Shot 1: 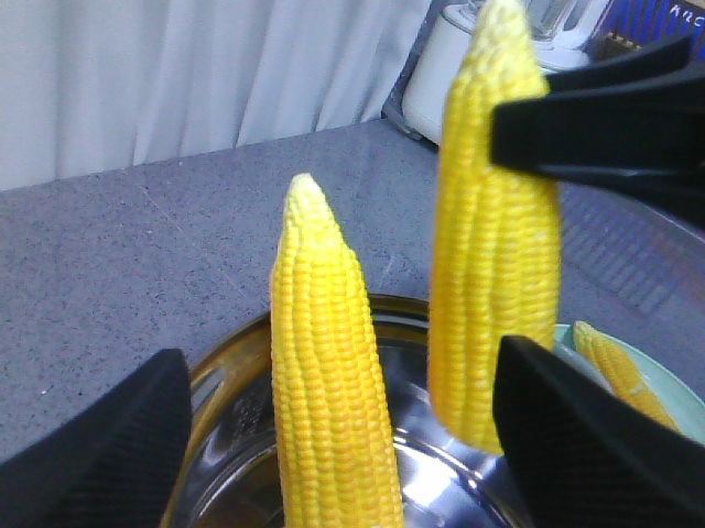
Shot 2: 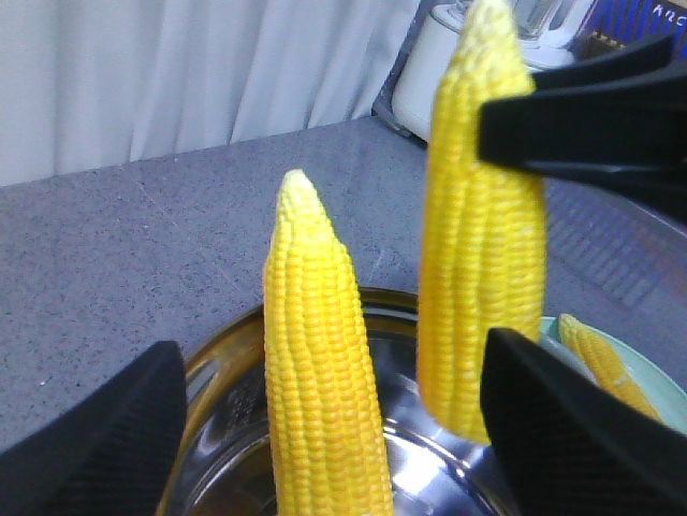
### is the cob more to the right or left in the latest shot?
right

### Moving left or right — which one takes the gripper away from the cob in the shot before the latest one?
left

